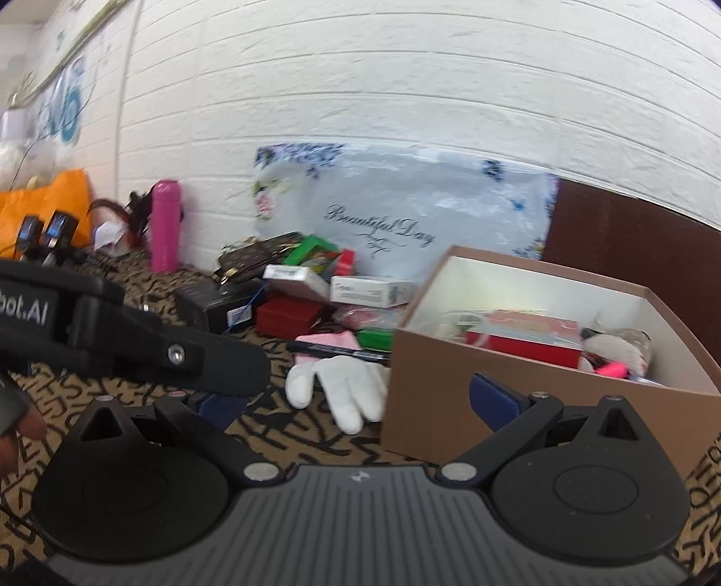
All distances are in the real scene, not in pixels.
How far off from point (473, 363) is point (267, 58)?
1.977 ft

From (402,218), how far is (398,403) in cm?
30.6

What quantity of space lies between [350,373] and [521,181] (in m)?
0.326

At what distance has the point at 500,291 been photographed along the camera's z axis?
424 mm

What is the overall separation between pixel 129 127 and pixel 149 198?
0.906ft

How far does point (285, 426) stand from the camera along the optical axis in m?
0.275

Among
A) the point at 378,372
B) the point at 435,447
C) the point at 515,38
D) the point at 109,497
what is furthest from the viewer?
the point at 515,38

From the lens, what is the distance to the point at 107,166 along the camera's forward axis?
0.723m

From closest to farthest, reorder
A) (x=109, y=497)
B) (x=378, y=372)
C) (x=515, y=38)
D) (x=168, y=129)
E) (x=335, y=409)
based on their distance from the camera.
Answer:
1. (x=109, y=497)
2. (x=335, y=409)
3. (x=378, y=372)
4. (x=515, y=38)
5. (x=168, y=129)

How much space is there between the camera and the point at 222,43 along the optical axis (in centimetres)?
50.0

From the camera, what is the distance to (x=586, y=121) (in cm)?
35.5

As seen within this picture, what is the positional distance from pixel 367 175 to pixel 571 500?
1.572 ft

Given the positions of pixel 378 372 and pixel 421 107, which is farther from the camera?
pixel 421 107

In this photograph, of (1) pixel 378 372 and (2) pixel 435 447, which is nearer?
(2) pixel 435 447

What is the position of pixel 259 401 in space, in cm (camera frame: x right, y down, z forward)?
(-9.8, 10.1, 30.1)

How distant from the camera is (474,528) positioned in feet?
0.134

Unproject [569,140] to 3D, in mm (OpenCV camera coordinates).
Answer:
(294, -220, 375)

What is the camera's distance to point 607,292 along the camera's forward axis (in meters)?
0.366

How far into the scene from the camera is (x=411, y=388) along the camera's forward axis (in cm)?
22.7

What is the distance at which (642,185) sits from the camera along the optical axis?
0.348m

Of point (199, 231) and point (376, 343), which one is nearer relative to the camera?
point (376, 343)

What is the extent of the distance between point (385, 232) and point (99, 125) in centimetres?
97.6

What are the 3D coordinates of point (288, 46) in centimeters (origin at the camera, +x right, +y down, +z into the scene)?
(-13.0, -44.1, 46.5)
